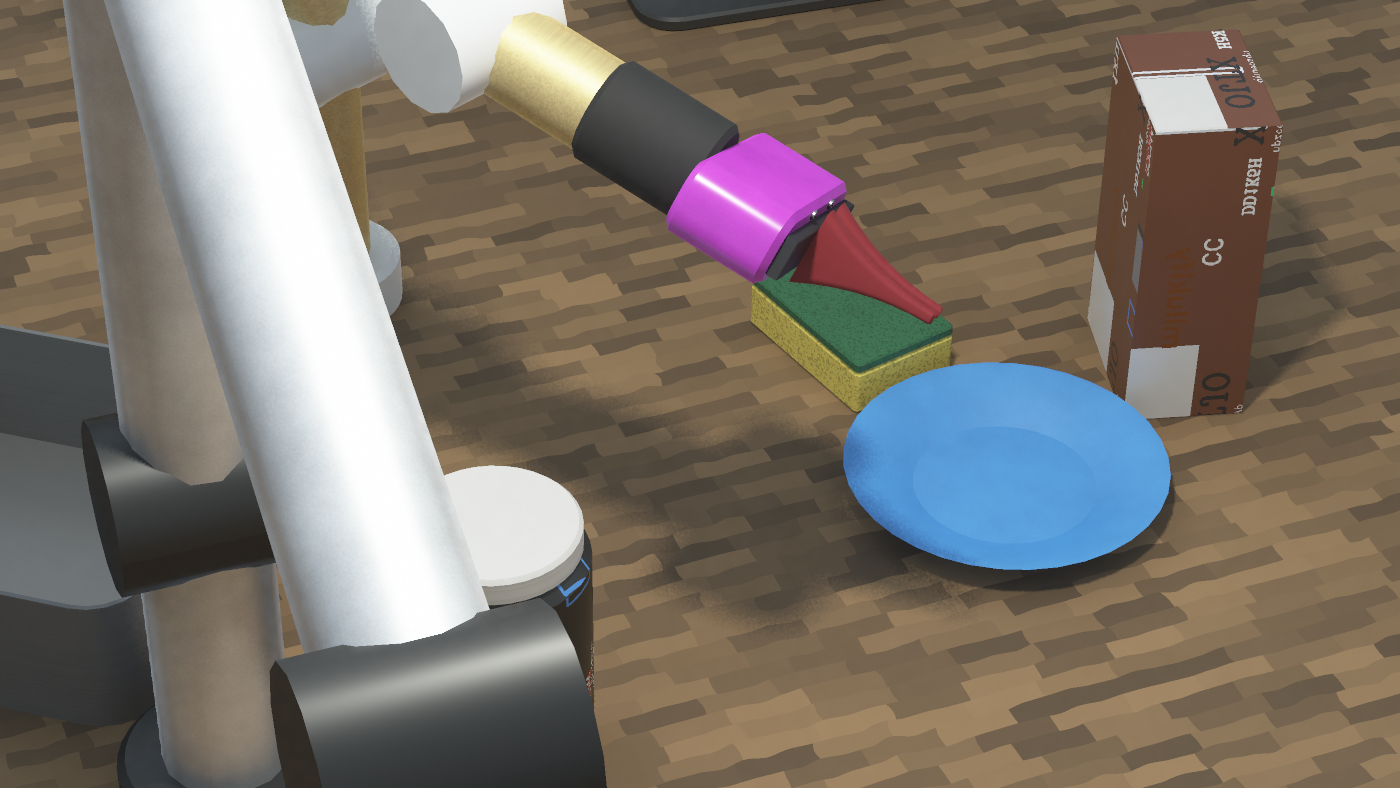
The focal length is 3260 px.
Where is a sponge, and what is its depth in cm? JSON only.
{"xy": [848, 337], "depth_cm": 174.3}
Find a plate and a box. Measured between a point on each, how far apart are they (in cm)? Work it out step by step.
Plate: pixel (1006, 466), depth ≈ 170.5 cm
Box: pixel (1183, 221), depth ≈ 166.4 cm
Difference across the image ≈ 15.3 cm
Depth difference = 170.5 - 166.4 = 4.1 cm
Straight-line distance = √(difference across the image² + depth difference²) = √(15.3² + 4.1²) = 15.8 cm
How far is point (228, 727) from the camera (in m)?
1.44
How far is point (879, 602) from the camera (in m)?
1.63
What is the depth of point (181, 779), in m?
1.47
